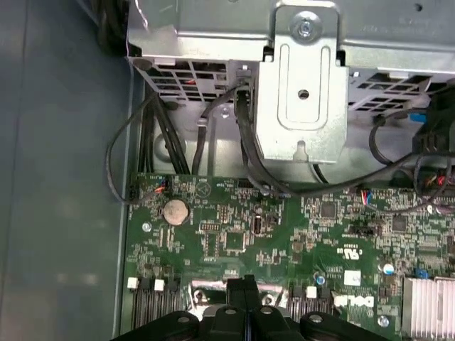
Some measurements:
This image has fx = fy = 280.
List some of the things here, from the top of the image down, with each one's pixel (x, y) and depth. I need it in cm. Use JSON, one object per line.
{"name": "black cable", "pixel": [111, 35], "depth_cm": 16.3}
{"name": "silver metal bracket", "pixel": [301, 94], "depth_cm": 15.3}
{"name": "black cable", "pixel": [138, 111], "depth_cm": 21.3}
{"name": "black cable", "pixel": [148, 123], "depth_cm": 24.7}
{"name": "black cable", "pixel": [202, 129], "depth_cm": 24.6}
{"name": "black cable", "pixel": [168, 131], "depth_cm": 24.0}
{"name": "black plastic connector", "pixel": [437, 134], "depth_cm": 16.5}
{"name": "black cable", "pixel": [247, 136], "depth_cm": 16.0}
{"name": "black cable", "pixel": [169, 145], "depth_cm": 24.1}
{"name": "black cable", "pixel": [378, 155], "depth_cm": 21.5}
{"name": "black cable", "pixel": [141, 166], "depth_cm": 24.2}
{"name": "black cable", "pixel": [321, 177], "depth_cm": 23.2}
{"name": "black cable", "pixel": [446, 209], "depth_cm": 22.5}
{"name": "green circuit board", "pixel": [333, 251], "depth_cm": 22.7}
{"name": "silver heat sink", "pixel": [429, 310], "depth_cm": 21.5}

